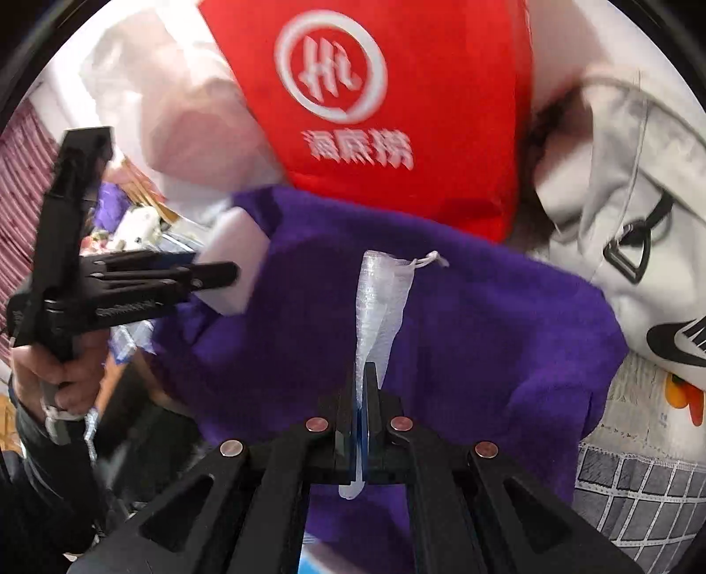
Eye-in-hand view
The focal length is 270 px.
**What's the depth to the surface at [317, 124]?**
Estimated at 0.175m.

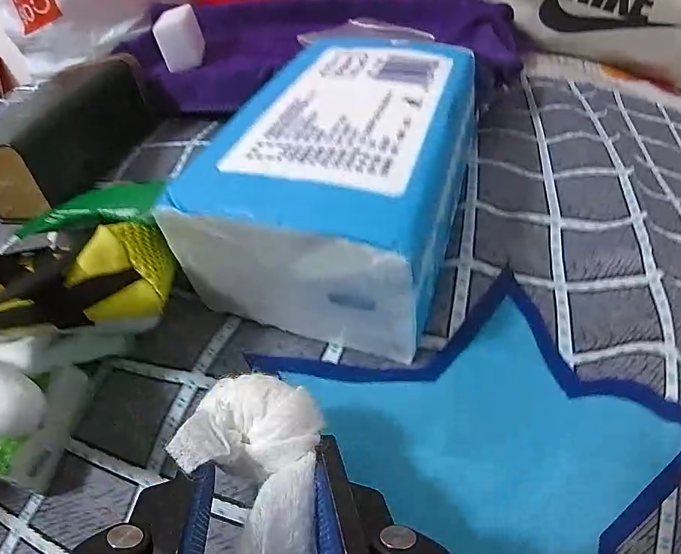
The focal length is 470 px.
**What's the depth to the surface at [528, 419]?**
Estimated at 0.137m.

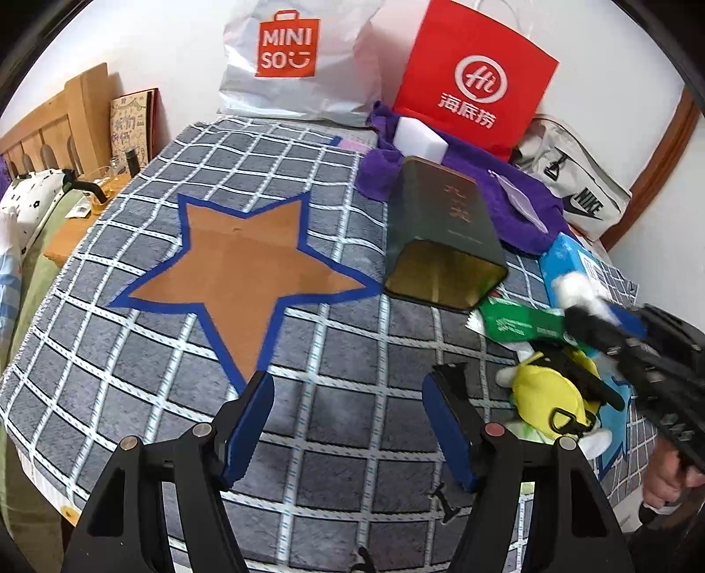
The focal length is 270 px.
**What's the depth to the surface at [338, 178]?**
Estimated at 0.264m.

